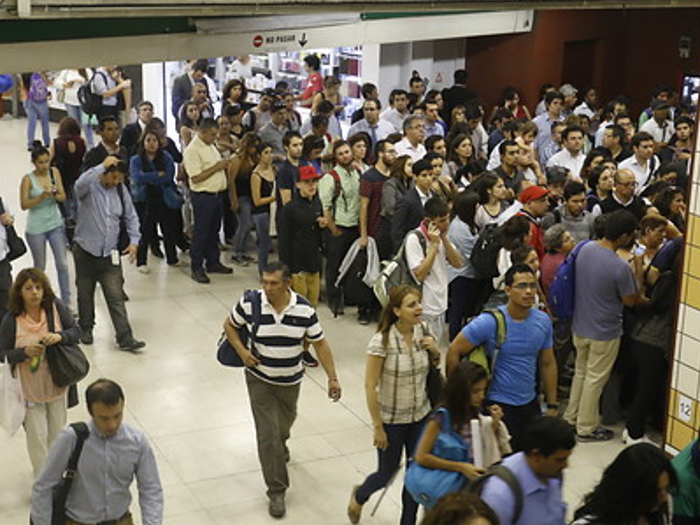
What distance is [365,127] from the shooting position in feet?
46.5

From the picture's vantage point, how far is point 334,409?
9.07 metres

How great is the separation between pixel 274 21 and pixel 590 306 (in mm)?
5676

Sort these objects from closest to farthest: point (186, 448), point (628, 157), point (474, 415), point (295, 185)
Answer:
point (474, 415)
point (186, 448)
point (295, 185)
point (628, 157)

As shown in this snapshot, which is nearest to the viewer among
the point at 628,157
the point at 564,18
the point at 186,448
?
the point at 186,448

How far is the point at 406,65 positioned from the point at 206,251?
22.8ft

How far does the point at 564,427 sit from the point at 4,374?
3.64 metres

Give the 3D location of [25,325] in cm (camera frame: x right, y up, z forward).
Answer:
(-190, -37, 695)

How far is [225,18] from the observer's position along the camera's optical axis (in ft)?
39.7

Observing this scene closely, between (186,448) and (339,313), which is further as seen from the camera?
(339,313)

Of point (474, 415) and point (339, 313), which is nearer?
point (474, 415)

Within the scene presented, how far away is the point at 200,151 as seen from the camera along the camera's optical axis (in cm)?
1187

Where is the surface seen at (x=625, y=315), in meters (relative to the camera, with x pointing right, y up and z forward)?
(1.94, -0.37, 8.47)

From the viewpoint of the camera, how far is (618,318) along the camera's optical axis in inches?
328

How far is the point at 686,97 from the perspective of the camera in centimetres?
1845

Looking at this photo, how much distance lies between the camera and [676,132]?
13293 millimetres

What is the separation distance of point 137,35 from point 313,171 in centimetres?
241

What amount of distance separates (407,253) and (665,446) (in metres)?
2.29

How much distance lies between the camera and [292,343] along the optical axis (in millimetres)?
7140

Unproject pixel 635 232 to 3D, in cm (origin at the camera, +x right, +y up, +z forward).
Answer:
(201, 21, 844)

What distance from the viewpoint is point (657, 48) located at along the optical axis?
65.1 feet

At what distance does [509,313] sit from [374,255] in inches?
149

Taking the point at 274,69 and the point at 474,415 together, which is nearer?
the point at 474,415
